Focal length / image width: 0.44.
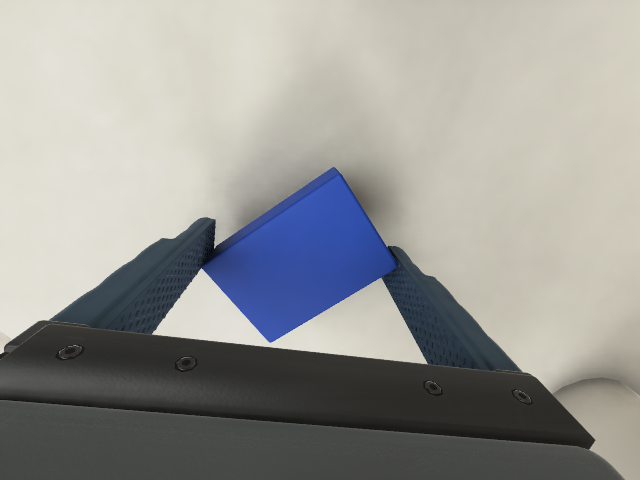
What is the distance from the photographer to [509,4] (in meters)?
0.189

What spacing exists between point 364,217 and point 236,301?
0.311 feet

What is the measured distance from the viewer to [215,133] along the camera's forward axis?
20.6 cm

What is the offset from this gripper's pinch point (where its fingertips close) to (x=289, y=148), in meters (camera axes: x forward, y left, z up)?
(0.004, 0.009, 0.072)

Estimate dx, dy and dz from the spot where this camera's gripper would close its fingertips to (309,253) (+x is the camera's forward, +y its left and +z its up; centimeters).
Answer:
(-3.1, -0.6, -0.2)

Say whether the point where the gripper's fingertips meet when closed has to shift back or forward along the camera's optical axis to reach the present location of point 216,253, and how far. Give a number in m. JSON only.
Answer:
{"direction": "back", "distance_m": 0.028}

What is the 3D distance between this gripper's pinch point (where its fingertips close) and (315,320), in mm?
87

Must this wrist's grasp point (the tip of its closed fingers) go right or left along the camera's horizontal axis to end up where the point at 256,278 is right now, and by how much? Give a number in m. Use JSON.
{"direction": "left", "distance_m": 0.026}

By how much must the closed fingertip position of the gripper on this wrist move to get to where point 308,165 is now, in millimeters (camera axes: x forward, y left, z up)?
(9, -4, 61)

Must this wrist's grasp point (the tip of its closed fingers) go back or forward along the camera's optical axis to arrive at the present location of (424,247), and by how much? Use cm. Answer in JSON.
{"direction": "forward", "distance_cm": 3.7}

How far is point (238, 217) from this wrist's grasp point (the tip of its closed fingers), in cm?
5.9

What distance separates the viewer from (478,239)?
245 mm

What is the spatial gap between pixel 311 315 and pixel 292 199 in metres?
0.075

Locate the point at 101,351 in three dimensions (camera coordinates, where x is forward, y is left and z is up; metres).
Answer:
(0.065, 0.048, -0.025)

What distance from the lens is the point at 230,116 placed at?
0.203 meters

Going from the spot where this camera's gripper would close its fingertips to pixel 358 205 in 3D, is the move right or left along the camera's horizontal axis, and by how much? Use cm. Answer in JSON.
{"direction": "right", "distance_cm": 3.5}

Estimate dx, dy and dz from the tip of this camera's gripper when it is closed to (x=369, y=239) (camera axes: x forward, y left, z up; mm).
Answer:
(-32, -42, 6)

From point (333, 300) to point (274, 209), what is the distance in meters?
0.069

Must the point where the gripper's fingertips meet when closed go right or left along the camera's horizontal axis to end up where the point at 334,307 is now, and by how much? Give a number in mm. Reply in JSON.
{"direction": "right", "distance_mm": 25}

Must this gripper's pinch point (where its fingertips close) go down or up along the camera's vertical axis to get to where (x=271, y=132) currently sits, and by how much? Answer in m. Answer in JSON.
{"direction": "up", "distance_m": 0.081}
